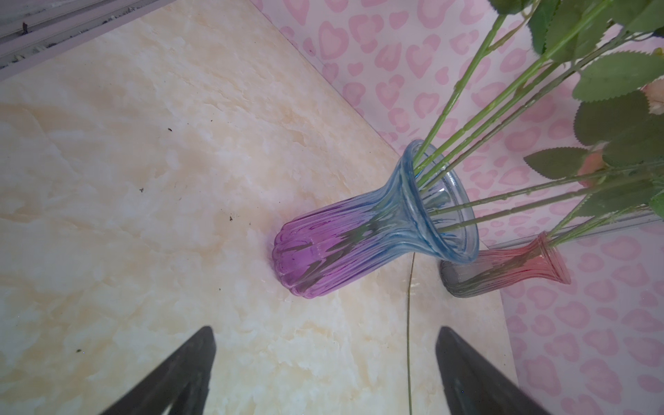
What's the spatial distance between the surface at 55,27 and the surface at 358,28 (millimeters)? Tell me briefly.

485 mm or so.

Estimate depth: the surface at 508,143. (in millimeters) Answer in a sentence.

I'd estimate 613 mm.

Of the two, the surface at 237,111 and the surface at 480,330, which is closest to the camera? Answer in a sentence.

The nearer one is the surface at 237,111.

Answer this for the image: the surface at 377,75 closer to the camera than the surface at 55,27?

No.

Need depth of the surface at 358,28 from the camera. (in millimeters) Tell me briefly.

Depth: 507 mm.

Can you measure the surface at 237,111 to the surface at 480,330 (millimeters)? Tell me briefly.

Close to 753 mm.

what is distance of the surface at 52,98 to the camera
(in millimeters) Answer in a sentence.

Its depth is about 229 mm.

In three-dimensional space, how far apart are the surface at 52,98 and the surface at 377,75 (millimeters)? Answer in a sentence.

It's about 561 mm.

